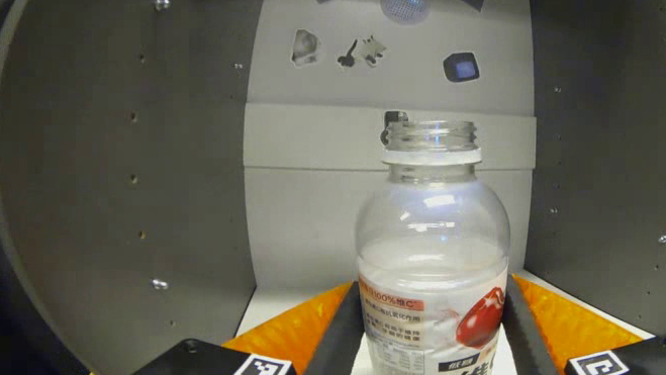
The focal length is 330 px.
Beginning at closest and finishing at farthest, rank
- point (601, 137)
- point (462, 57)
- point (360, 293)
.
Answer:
point (360, 293)
point (601, 137)
point (462, 57)

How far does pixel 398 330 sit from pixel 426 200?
6.1 centimetres

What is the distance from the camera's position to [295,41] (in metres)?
0.340

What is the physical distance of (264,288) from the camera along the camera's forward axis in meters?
0.386

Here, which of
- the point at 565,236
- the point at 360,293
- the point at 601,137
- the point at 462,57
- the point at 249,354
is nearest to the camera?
the point at 249,354

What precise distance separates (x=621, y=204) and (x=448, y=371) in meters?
0.241

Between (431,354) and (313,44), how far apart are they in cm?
35.2

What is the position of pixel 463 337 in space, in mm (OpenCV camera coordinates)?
(46, 70, 109)

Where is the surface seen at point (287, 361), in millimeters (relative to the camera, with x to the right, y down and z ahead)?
(-19, 62, 89)

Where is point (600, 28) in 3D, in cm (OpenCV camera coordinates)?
(25.8, -17.6, 20.0)

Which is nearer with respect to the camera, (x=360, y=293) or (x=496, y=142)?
(x=360, y=293)

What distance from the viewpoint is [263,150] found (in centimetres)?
34.6

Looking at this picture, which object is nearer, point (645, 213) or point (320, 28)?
point (645, 213)

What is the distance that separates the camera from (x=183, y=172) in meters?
0.211

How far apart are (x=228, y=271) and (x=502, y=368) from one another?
0.257 meters

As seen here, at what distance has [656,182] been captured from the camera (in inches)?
6.43

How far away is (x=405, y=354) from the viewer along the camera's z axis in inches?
4.67

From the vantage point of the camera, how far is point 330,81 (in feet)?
1.132

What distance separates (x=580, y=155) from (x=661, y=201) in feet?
0.394

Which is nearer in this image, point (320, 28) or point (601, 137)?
point (601, 137)

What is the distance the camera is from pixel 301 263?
37.2 centimetres

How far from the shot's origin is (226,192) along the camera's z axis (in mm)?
304

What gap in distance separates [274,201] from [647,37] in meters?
0.418
